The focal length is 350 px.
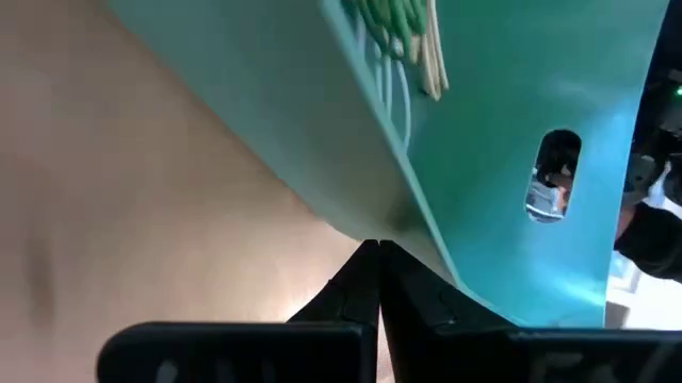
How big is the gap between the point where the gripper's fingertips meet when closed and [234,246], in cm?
5.7

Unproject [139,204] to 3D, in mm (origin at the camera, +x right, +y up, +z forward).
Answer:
(-60, -3, 100)

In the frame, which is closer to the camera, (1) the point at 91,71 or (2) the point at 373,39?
(1) the point at 91,71

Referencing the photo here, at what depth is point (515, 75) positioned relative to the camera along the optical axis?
0.198 metres

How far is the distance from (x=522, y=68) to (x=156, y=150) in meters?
0.195

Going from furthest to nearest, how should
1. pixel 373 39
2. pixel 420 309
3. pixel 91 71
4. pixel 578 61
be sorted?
pixel 578 61
pixel 373 39
pixel 91 71
pixel 420 309

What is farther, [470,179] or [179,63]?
[470,179]

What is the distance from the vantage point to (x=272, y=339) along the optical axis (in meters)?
0.035

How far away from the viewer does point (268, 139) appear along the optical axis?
11.8 centimetres

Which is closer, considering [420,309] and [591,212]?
[420,309]

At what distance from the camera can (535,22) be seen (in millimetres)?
193

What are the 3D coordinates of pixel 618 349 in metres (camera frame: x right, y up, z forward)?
(0.028, -0.016, 0.035)

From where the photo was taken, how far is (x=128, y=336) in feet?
0.115

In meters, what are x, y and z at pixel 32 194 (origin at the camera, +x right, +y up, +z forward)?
(-0.073, 0.000, 0.080)

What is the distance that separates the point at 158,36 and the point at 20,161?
0.044 m

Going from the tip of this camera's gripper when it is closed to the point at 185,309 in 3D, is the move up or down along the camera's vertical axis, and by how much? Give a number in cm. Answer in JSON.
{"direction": "down", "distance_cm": 2.1}

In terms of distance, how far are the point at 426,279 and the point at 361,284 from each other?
0.049 ft

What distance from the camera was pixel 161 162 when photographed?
0.339 ft

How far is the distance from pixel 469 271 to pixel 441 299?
122 mm

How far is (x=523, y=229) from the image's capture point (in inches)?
7.26

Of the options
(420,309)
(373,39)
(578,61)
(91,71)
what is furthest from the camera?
(578,61)

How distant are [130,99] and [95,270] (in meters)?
0.048

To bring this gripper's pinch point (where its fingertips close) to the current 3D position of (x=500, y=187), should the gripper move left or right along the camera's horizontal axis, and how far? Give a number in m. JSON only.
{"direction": "right", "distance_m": 0.076}

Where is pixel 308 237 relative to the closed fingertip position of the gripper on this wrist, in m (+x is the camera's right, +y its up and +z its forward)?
(-0.028, -0.002, 0.062)

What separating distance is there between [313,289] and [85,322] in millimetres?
106

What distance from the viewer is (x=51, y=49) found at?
7.8 cm

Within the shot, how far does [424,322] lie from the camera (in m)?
0.060
